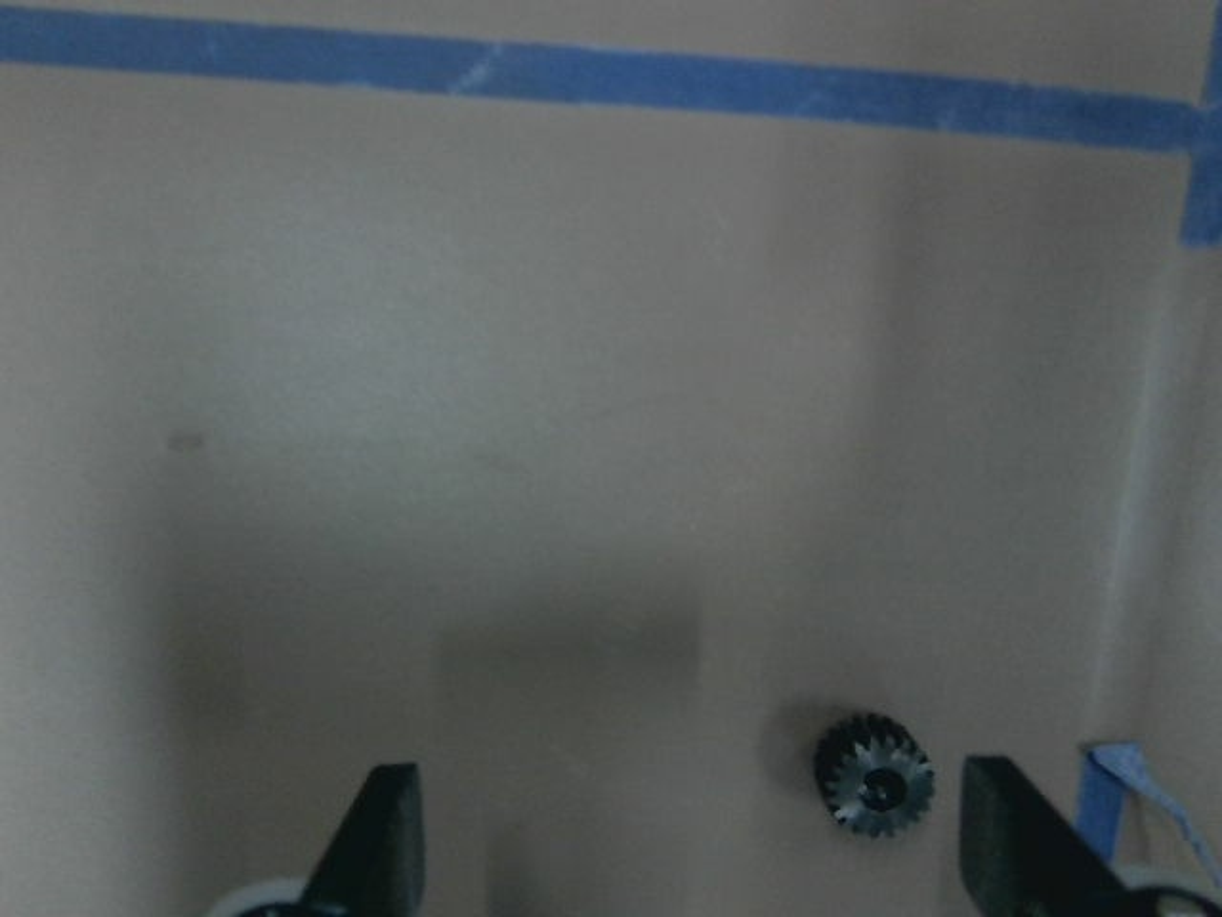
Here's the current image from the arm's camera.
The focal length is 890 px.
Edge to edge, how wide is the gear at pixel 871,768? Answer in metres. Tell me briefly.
To fit around the gear at pixel 871,768, the fingers should spread 0.022m.
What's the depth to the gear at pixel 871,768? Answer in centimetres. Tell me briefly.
The range from the camera to the gear at pixel 871,768 is 18.6cm.
